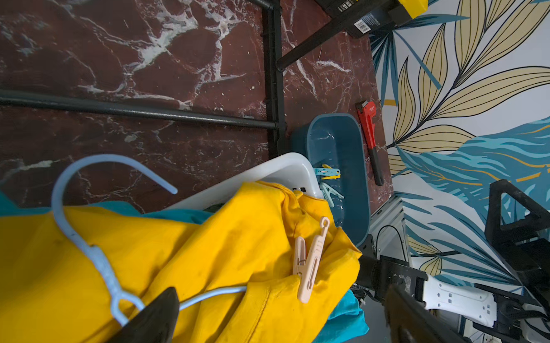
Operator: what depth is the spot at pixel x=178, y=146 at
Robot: 27.9 centimeters.
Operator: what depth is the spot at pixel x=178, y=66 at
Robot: 28.2 centimeters.
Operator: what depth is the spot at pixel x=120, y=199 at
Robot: 24.0 centimeters.
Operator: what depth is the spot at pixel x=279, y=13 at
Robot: 35.8 centimeters.
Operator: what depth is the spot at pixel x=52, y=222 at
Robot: 11.4 centimeters.
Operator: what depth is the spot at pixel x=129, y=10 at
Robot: 25.2 centimeters.
